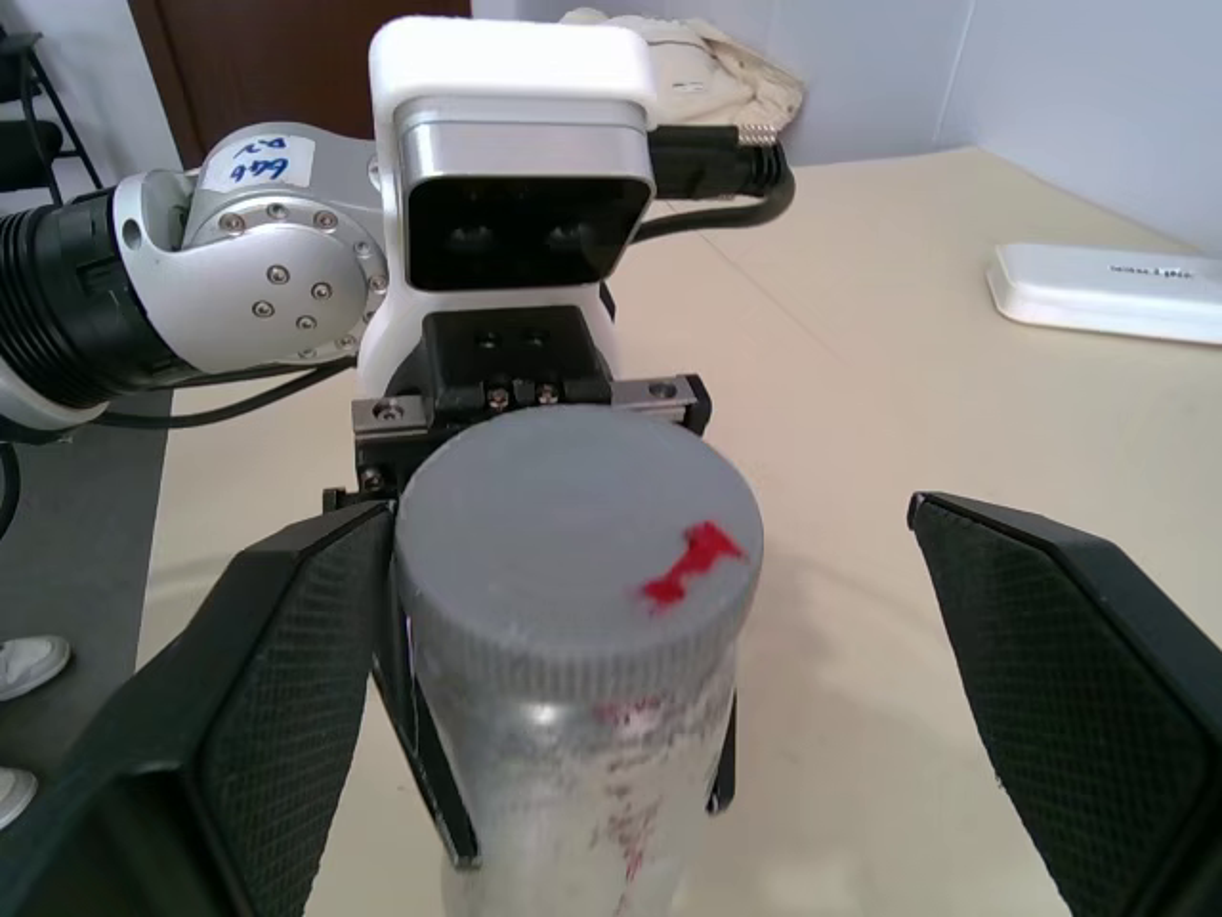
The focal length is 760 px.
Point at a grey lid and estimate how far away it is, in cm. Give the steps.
Position in the image: (541, 520)
Edge pixels: (398, 554), (760, 554)
Span in pixels = 760 - 398 = 362 px
True span ≈ 4.3 cm
Distance = focal length · true span / span in pixels = 760 · 4.3 / 362 = 9.0 cm
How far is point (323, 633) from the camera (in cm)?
7.6
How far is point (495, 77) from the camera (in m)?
0.112
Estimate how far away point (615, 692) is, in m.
0.081
